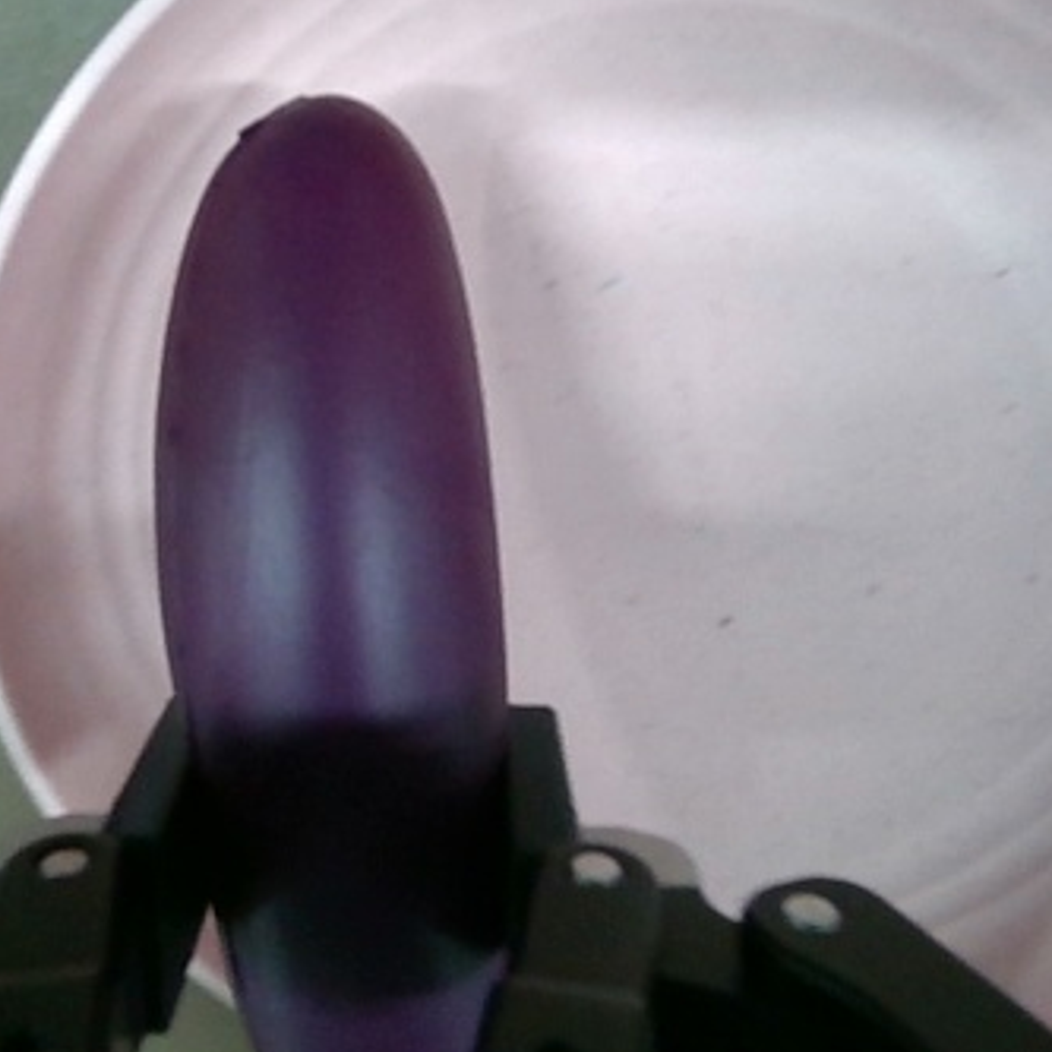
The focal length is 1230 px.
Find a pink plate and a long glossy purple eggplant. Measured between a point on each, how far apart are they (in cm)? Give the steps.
Pink plate: pixel (943, 197), depth ≈ 16.3 cm
Long glossy purple eggplant: pixel (333, 608), depth ≈ 12.3 cm
Gap in the image plane ≈ 9.1 cm
Depth gap = 16.3 - 12.3 = 4.0 cm
Distance = √(gap in the image plane² + depth gap²) = √(9.1² + 4.0²) = 9.9 cm
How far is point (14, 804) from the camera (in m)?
0.210
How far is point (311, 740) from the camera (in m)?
0.125
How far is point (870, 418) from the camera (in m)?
0.173
